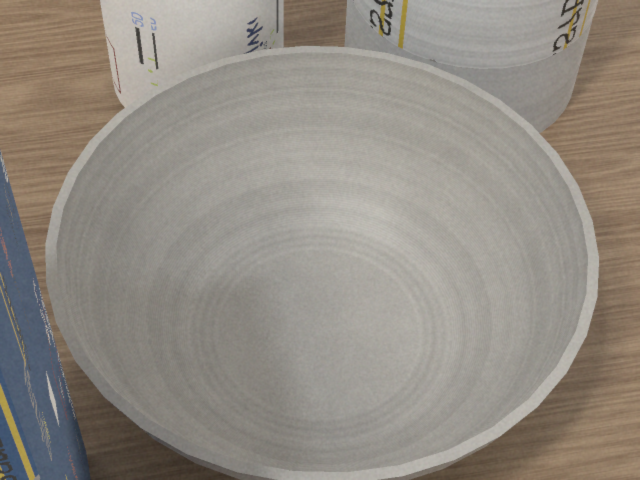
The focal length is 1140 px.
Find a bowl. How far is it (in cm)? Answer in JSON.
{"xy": [321, 265], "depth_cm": 37.1}
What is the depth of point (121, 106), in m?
0.419
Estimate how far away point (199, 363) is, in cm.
34.5
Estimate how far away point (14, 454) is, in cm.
16.9
